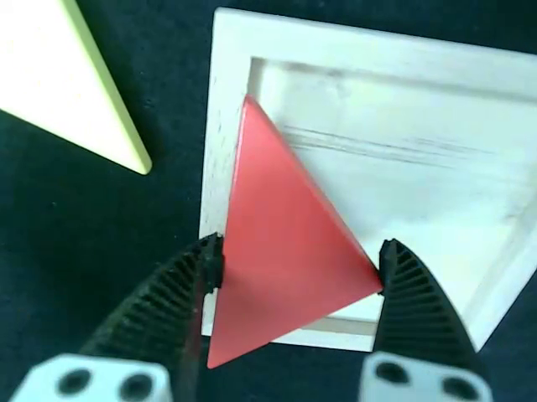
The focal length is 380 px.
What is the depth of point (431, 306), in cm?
9.6
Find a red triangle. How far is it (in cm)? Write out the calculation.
Pixel: (277, 252)
Edge pixels: (225, 231), (362, 249)
Apparent size = sqrt((362 - 225)^2 + (249 - 231)^2) = 138 px
Actual size: about 4.2 cm
Distance from the camera = focal length * actual size / apparent size = 380 * 4.2 / 138 = 11.6 cm
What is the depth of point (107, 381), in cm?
7.1
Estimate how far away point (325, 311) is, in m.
0.126
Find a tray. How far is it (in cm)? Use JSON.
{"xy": [419, 126], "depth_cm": 11.9}
